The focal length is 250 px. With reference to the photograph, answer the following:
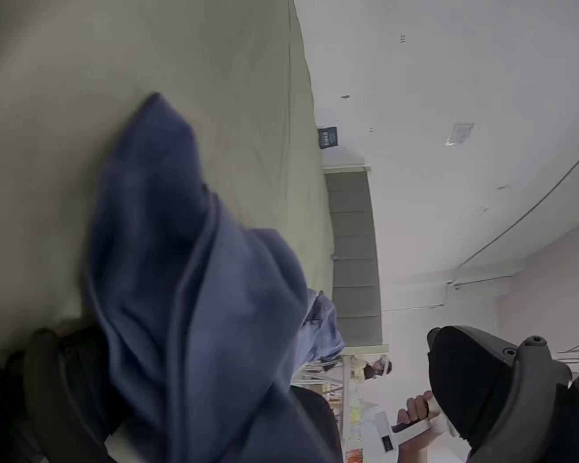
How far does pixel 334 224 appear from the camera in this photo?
4.915 ft

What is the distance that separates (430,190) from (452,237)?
146.9cm

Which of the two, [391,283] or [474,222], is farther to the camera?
[391,283]

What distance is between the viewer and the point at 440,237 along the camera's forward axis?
2.95 metres

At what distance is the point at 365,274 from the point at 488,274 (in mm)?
3859

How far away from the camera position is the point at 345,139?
147.5 centimetres

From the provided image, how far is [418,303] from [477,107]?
3.49 metres

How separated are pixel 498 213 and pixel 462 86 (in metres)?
2.21

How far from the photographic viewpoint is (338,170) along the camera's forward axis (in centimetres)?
167.4

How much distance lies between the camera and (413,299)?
383.9 centimetres

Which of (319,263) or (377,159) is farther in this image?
(377,159)

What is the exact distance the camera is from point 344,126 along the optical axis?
53.74 inches

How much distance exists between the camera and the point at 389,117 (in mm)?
1271

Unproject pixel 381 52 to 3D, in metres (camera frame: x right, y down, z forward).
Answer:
(0.419, -0.802, 0.898)

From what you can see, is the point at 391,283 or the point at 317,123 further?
the point at 391,283

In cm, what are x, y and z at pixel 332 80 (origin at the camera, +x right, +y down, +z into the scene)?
(21.0, -73.4, 106.5)

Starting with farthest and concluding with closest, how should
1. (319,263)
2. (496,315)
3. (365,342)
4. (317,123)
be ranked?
(496,315) > (317,123) > (365,342) > (319,263)

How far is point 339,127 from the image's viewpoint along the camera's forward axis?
138.0 cm

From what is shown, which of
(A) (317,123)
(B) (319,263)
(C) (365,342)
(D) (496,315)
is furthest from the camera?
(D) (496,315)

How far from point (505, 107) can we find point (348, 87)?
3.433 feet

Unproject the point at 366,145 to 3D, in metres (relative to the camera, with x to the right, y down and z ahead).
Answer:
(0.498, -0.550, 1.515)

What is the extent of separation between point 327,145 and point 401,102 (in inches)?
21.18

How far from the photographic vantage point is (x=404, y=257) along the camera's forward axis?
3354 mm
